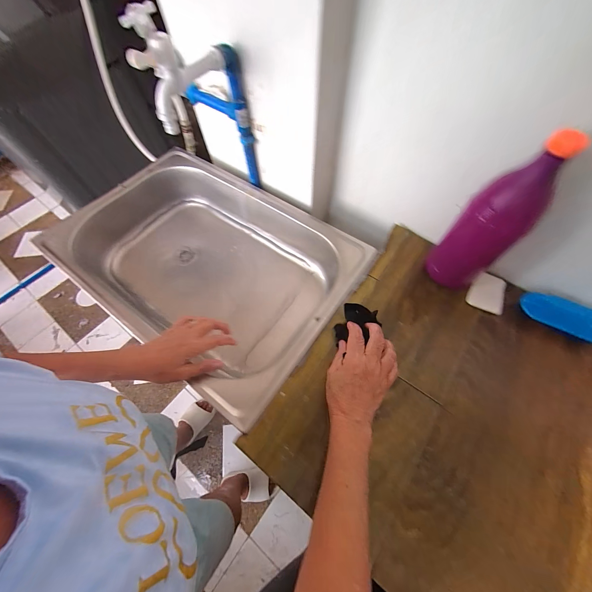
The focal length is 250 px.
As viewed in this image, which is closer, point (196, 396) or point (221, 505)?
point (221, 505)

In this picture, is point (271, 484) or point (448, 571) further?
point (271, 484)

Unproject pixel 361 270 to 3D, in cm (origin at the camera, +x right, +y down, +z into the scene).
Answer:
(12.4, -4.8, 47.7)

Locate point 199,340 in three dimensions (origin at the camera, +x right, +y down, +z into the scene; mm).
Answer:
(-152, 70, 394)

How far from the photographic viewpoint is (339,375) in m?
0.35

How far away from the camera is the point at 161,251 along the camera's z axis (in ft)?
2.13

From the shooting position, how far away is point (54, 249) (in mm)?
522

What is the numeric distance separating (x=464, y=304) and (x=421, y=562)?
36.5 centimetres

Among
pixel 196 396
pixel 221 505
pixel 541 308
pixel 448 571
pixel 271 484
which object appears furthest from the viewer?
pixel 196 396

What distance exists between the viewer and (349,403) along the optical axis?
32.8 cm

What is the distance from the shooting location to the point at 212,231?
0.68 meters

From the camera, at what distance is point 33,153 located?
0.76 meters

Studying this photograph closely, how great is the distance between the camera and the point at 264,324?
566 millimetres

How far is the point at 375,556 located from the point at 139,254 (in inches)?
28.69

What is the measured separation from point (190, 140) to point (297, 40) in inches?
20.81

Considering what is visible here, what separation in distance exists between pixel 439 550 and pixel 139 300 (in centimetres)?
66.5

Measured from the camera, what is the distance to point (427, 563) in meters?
0.29

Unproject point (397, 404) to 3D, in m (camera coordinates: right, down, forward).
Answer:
(0.151, 0.160, 0.371)

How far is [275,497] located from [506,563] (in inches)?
35.71

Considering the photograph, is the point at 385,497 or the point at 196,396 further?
the point at 196,396

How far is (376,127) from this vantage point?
0.47 m

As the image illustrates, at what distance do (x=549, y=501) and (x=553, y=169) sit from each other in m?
0.40

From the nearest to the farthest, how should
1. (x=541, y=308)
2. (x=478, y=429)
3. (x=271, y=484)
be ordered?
(x=478, y=429) < (x=541, y=308) < (x=271, y=484)
